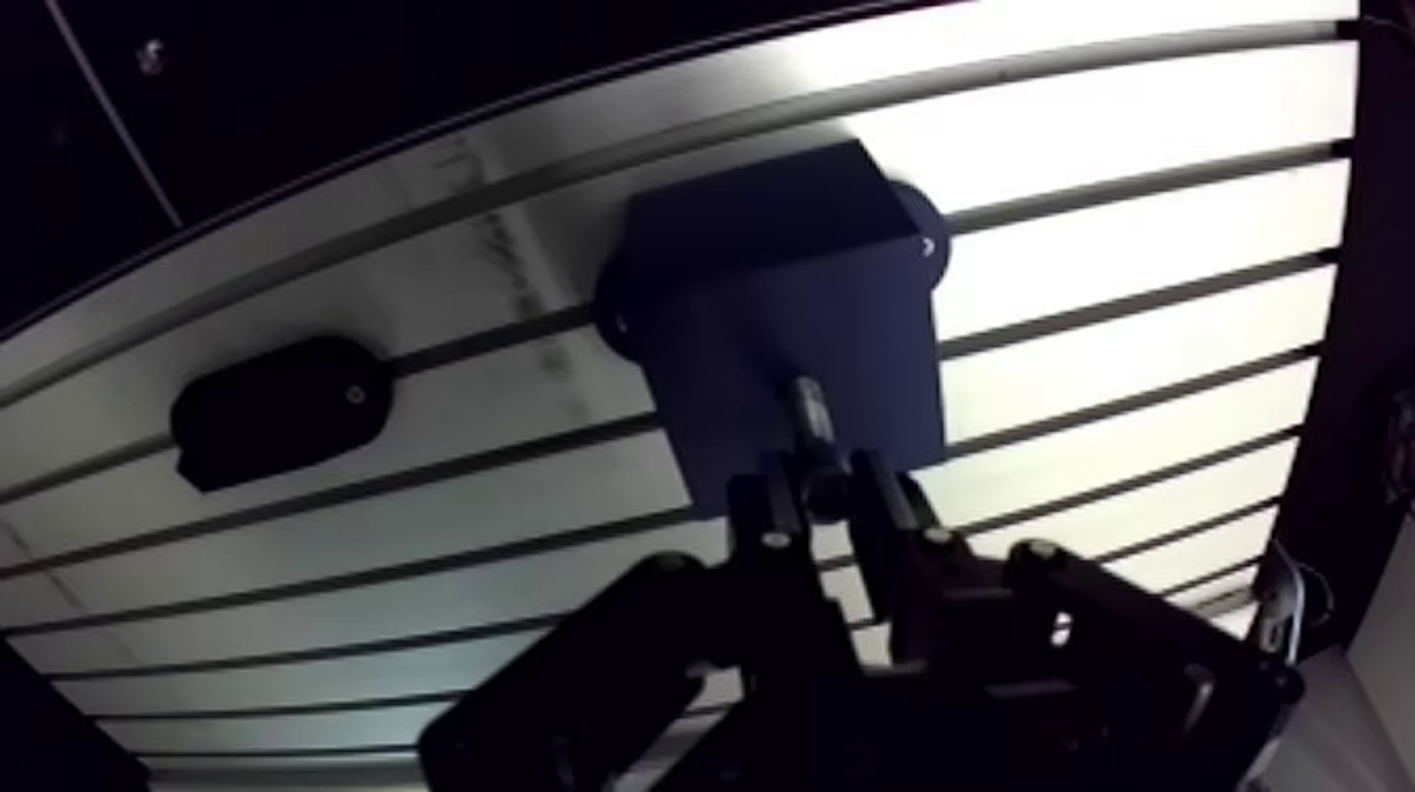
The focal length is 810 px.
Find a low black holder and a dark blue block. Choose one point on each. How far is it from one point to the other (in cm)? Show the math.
Low black holder: at (281, 411), depth ≈ 27.6 cm
Dark blue block: at (790, 295), depth ≈ 19.0 cm
Difference in the image plane ≈ 17.7 cm
Depth difference = 27.6 - 19.0 = 8.6 cm
Straight-line distance = √(difference in the image plane² + depth difference²) = √(17.7² + 8.6²) = 19.7 cm
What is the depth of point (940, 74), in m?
0.23
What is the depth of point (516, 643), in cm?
38.0
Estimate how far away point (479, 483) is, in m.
0.32
